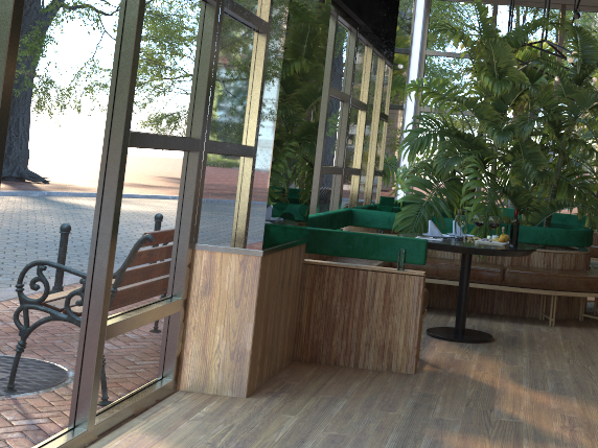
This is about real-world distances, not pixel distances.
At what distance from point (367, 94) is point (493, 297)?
229 cm

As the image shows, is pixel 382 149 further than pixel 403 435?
Yes

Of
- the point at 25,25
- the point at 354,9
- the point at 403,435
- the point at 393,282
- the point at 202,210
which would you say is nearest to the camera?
the point at 25,25

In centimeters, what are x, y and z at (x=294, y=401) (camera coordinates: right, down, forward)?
(-1, 93, 517)

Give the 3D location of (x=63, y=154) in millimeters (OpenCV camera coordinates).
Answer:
(-911, -283, 3821)

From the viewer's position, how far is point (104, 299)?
13.9 ft

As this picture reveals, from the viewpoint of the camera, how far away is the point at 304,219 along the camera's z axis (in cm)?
602

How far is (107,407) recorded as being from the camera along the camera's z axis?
4.58 metres

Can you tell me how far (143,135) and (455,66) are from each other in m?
9.20

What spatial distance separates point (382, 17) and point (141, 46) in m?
4.93

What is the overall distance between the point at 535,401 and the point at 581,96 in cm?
434

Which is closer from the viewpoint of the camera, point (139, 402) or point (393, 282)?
point (139, 402)

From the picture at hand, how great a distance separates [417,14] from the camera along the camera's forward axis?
503 inches

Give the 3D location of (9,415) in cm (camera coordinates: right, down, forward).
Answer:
(-104, 68, 374)

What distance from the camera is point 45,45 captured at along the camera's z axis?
3.56 metres

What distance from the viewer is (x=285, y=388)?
5.43 metres

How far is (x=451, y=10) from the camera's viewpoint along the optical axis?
12908 mm

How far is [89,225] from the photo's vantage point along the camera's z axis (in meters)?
4.13

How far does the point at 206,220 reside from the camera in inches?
205

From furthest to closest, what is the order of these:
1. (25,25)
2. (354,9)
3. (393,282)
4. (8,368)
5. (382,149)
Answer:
1. (382,149)
2. (354,9)
3. (393,282)
4. (8,368)
5. (25,25)

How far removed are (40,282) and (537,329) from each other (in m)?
5.22

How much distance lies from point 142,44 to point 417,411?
2395 mm
